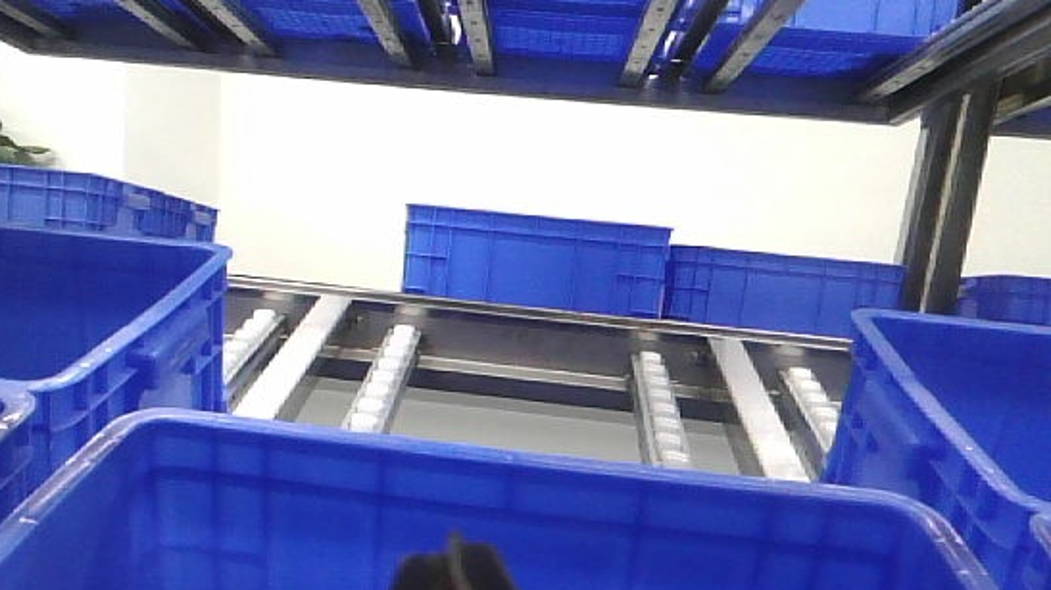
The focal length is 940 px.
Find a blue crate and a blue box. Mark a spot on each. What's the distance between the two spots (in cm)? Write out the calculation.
Blue crate: at (596, 268), depth ~ 145.5 cm
Blue box: at (946, 421), depth ~ 57.7 cm
Offset across the image ~ 19.6 cm
Depth offset = 145.5 - 57.7 = 87.8 cm
Total distance = sqrt(offset across the image**2 + depth offset**2) = sqrt(19.6**2 + 87.8**2) = 90.0 cm
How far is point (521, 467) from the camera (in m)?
0.490
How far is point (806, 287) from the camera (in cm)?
168.6
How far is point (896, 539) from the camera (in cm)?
47.2
